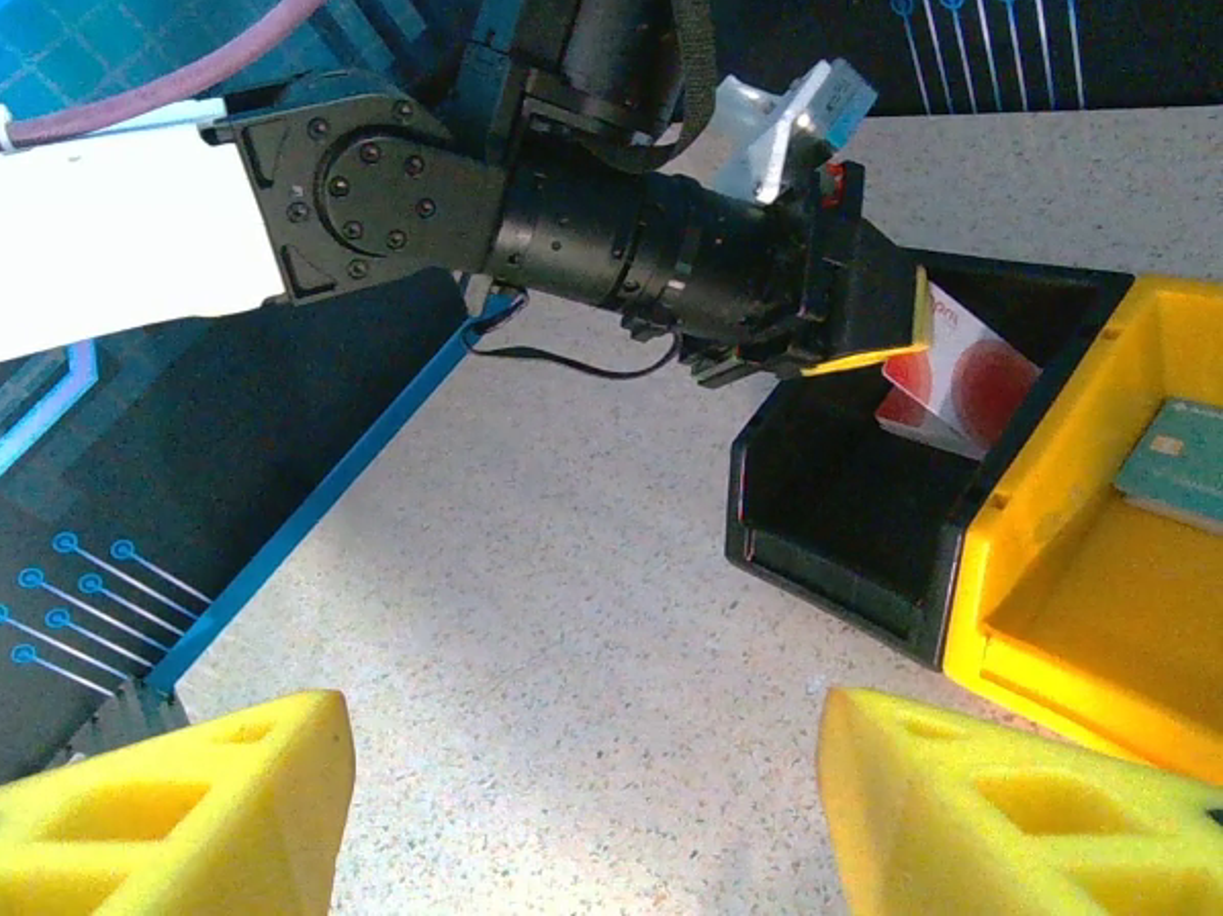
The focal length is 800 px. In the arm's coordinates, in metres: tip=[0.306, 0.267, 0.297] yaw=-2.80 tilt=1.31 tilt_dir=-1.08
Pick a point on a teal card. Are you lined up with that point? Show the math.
Teal card: at (1181, 456)
Where the gripper would land if it went straight down: below the image
Gap right in the image ≈ 0.149 m
Gap up in the image ≈ 0.199 m
Image right, in the arm's axes = (cos(yaw), sin(yaw)) = (cos(-2.80), sin(-2.80)) = (-0.942, -0.335)
Image up, in the arm's axes = (-sin(yaw), cos(yaw)) = (0.335, -0.942)
Move = gap right · image right + gap up · image up = 0.149 · (-0.942, -0.335) + 0.199 · (0.335, -0.942) = (-0.074, -0.237) m
Goal = tip + move = (0.306, 0.267) + (-0.074, -0.237) = (0.232, 0.030) m
Length of the move = √((-0.074)² + (-0.237)²) = 0.248 m
Lined up (within 0.02 m)? 0.248 ≥ 0.02, so no
